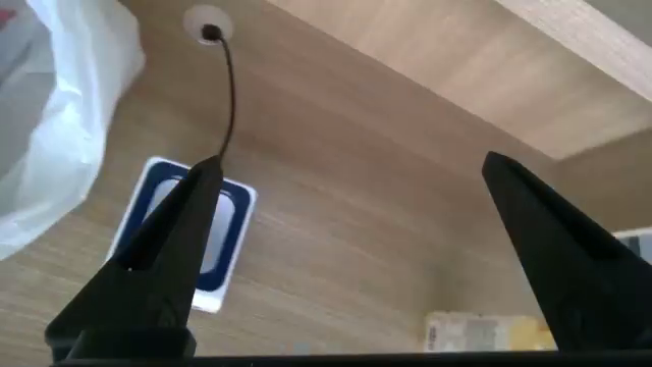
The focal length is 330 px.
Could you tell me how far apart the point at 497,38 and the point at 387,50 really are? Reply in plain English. In the real scene, the point at 497,38 and the point at 387,50 are separated by 13.7cm, point to point.
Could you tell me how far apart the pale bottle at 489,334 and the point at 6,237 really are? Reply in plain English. In the real scene, the pale bottle at 489,334 and the point at 6,237 are separated by 39.0cm, point to point.
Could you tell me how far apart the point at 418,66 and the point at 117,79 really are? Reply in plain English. In the real scene, the point at 418,66 and the point at 117,79 are separated by 37.0cm, point to point.
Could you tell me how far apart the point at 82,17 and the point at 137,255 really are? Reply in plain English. In the real scene, the point at 82,17 and the point at 137,255 are separated by 28.0cm, point to point.
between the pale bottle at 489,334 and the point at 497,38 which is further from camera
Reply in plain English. Between the pale bottle at 489,334 and the point at 497,38, the one lying at greater depth is the point at 497,38.
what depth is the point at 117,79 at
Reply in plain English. Relative to the camera, the point at 117,79 sits at a depth of 28.1cm.
